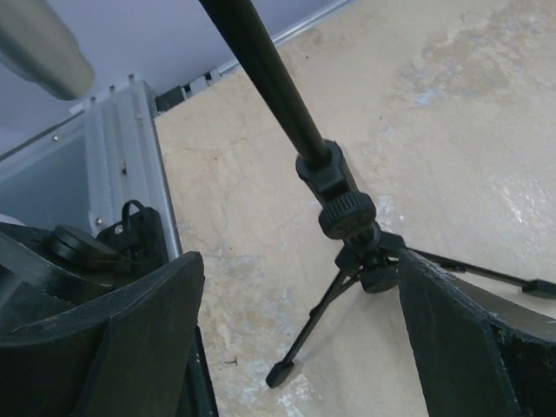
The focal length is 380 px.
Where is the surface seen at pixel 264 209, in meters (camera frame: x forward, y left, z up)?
(0.335, 0.011, -0.001)

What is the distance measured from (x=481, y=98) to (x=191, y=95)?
0.327 m

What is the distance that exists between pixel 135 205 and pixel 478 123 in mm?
300

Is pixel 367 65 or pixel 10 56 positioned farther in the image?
pixel 367 65

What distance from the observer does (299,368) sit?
26.8cm

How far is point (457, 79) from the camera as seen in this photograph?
315 millimetres

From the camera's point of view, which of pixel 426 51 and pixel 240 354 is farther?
pixel 426 51

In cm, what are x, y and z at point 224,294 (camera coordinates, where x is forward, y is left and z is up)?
(31.6, 4.4, -7.2)

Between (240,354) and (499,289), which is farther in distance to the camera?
(240,354)

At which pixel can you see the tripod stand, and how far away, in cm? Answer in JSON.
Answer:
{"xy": [344, 213], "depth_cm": 13.7}

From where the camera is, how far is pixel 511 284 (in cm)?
23.5

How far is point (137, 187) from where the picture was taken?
1.314ft

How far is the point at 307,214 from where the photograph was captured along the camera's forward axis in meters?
0.317

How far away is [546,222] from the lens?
0.798 feet

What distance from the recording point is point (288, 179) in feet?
1.112

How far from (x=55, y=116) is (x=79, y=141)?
59 mm

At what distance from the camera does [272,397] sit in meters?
0.267
